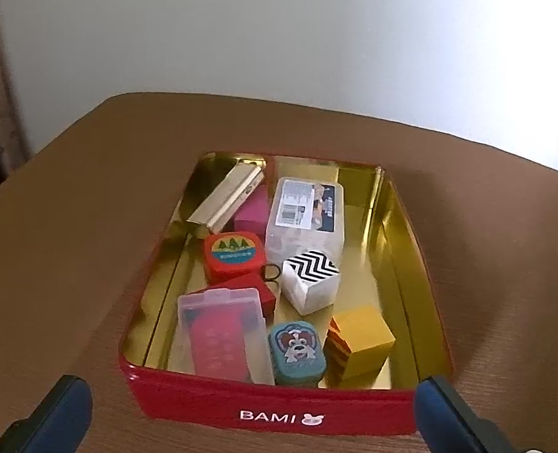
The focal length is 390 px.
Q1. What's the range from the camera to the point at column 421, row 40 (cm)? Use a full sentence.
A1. The z-distance from the camera to the point at column 421, row 40 is 49.5 centimeters.

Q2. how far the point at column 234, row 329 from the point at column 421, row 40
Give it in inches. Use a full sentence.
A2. The actual distance between the point at column 234, row 329 and the point at column 421, row 40 is close to 19.4 inches.

